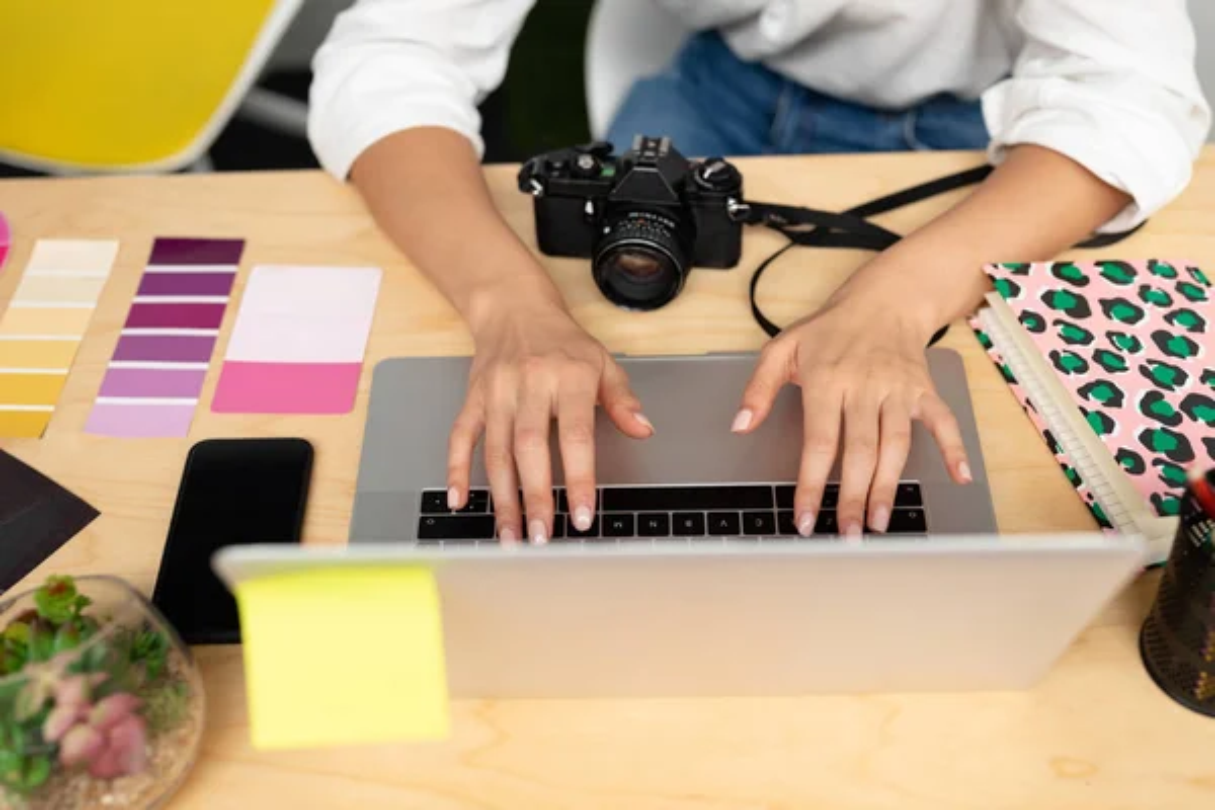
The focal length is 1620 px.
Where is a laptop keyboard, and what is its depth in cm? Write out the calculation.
Position in the image: (665, 515)
Opposite edges: (418, 523), (924, 511)
Span in pixels = sqrt((924 - 418)^2 + (523 - 511)^2) = 506 px
Real span: about 24.9 cm
Depth = focal length * real span / span in pixels = 1620 * 24.9 / 506 = 79.7 cm
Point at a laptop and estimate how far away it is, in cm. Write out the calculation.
Position in the image: (715, 578)
Opposite edges: (221, 553), (1112, 594)
Span in pixels = sqrt((1112 - 221)^2 + (594 - 553)^2) = 892 px
Real span: about 38.5 cm
Depth = focal length * real span / span in pixels = 1620 * 38.5 / 892 = 69.9 cm
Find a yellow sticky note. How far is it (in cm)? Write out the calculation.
Position in the image: (343, 657)
Opposite edges: (246, 653), (442, 659)
Span in pixels = sqrt((442 - 246)^2 + (659 - 653)^2) = 196 px
Real span: about 8.0 cm
Depth = focal length * real span / span in pixels = 1620 * 8.0 / 196 = 66.1 cm
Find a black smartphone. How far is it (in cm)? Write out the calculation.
Position in the image: (223, 521)
Opposite edges: (175, 626), (272, 440)
Span in pixels = sqrt((272 - 175)^2 + (626 - 440)^2) = 210 px
Real span: about 10.6 cm
Depth = focal length * real span / span in pixels = 1620 * 10.6 / 210 = 81.8 cm
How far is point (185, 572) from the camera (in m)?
0.795
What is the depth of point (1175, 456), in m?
0.806
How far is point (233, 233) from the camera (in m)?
0.969
